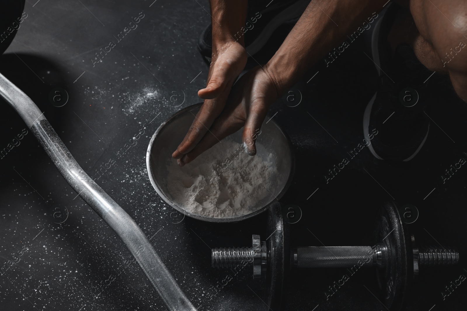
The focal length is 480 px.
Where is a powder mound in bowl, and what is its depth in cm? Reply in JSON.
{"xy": [223, 182], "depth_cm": 74.8}
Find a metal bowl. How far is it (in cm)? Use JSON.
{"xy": [177, 135], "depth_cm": 76.4}
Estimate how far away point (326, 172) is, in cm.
80.7
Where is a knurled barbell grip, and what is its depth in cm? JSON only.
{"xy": [336, 256], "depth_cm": 67.0}
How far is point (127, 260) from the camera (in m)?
0.74
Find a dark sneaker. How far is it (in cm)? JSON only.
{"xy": [397, 97], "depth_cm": 76.7}
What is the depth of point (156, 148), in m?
0.73
